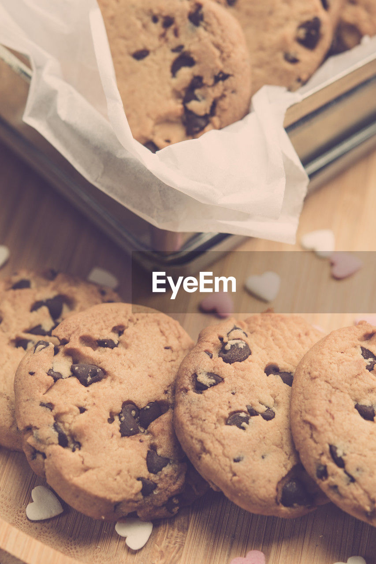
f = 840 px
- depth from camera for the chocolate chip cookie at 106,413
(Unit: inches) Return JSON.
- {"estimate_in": 8.8}
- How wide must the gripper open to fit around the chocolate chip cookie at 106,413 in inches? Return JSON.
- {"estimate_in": 2.2}
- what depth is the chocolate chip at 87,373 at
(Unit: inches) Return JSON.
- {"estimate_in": 9.0}
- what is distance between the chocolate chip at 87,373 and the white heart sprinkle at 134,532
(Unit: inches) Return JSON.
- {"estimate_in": 1.8}
